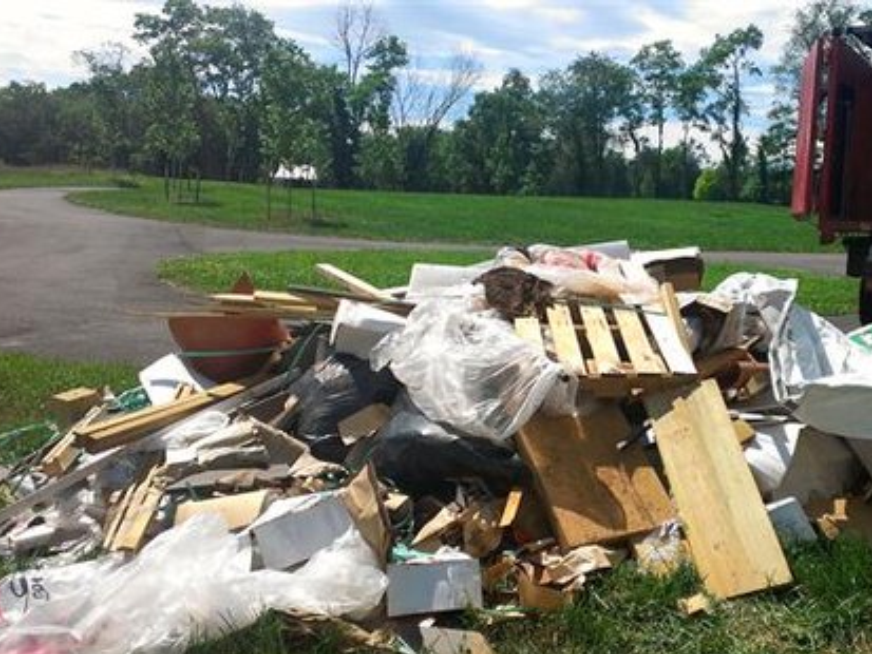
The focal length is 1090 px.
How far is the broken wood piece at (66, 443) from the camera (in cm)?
482.0
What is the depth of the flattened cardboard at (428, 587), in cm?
340.2
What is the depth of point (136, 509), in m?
3.96
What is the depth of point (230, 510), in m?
3.89
